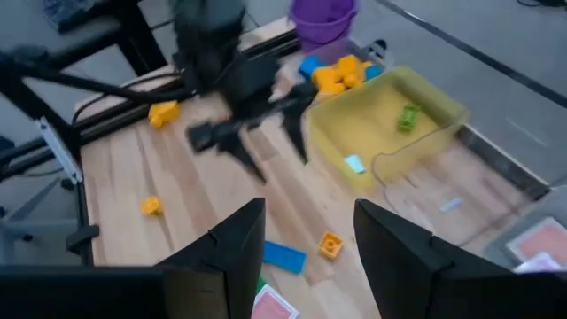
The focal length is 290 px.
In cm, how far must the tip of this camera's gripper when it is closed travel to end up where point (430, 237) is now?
4.5

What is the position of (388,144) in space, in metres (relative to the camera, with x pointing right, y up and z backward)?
(0.215, 0.032, -0.590)

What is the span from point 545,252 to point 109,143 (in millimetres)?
861

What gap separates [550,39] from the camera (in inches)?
77.52

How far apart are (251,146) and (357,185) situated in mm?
244

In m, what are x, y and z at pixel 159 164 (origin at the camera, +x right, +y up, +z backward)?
(-0.275, -0.009, -0.637)

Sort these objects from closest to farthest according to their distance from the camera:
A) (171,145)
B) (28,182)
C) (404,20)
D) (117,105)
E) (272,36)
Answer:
(171,145)
(117,105)
(272,36)
(28,182)
(404,20)

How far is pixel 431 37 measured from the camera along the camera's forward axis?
215.8 centimetres

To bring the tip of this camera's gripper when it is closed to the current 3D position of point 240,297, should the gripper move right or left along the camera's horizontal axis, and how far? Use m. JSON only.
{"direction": "left", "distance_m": 0.021}

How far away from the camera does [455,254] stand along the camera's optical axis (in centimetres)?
6.4

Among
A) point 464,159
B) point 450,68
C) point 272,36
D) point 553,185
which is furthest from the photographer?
point 450,68

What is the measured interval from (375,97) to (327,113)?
5.07 inches

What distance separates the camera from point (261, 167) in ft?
1.96

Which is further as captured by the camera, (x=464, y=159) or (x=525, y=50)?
(x=525, y=50)

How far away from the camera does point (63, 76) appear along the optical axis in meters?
0.58

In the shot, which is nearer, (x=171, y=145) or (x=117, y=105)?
(x=171, y=145)

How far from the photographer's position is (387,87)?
64.9cm

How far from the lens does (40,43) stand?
2.937 feet

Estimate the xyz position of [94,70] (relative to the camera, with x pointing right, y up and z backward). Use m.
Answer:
(-1.435, 0.681, -2.159)

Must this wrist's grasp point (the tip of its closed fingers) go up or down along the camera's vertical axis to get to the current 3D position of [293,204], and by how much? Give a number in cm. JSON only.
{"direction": "down", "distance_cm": 6.3}

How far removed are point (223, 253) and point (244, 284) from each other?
1.6 cm

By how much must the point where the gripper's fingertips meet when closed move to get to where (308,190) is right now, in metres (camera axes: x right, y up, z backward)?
(0.037, -0.040, -0.442)

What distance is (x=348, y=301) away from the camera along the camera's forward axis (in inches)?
17.01

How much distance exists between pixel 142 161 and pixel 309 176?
38.0cm

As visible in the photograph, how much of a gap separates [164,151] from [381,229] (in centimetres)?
65.1

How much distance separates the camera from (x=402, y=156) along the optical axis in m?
0.50

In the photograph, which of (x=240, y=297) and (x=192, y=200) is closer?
(x=240, y=297)
